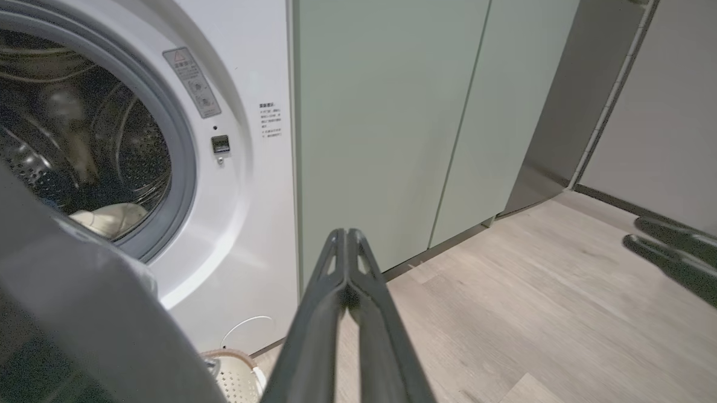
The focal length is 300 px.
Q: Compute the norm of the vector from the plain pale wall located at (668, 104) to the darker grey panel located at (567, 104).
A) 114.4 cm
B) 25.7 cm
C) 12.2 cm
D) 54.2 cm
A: D)
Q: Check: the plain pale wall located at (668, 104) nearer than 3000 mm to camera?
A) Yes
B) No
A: A)
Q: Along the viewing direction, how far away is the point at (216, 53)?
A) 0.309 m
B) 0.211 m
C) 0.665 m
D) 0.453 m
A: A)
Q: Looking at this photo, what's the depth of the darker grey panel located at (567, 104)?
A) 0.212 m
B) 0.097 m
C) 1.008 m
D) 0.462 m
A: C)
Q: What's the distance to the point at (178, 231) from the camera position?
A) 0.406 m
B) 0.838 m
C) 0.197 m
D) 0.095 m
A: A)
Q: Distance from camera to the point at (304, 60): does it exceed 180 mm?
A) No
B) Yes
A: B)
